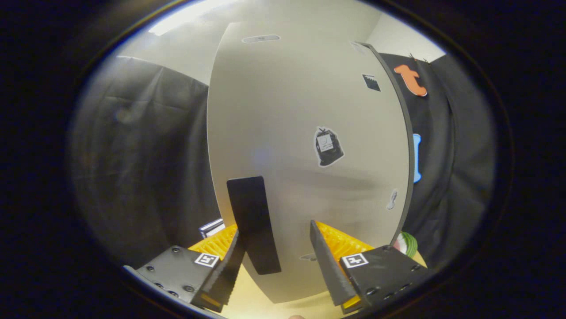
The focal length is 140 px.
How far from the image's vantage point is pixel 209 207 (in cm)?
93.0

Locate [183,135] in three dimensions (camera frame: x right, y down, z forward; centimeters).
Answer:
(-67.5, -22.3, 75.0)

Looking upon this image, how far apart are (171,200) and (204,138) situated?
559mm

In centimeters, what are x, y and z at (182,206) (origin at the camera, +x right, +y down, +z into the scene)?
(-66.7, 29.9, 71.3)

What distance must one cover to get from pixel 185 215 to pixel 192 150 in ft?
1.64

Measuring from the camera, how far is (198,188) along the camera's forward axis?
87.4 centimetres

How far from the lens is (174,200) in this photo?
0.66 m

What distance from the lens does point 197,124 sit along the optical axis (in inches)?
34.21

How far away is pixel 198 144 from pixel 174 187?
1.293ft

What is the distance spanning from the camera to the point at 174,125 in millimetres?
660

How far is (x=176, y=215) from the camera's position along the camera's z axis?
65.1 cm

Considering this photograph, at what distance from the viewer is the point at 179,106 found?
2.175 ft

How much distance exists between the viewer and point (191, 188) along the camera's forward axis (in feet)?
2.67

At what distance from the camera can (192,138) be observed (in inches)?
33.03

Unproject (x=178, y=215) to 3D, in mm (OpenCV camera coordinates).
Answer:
(-679, 360, 665)
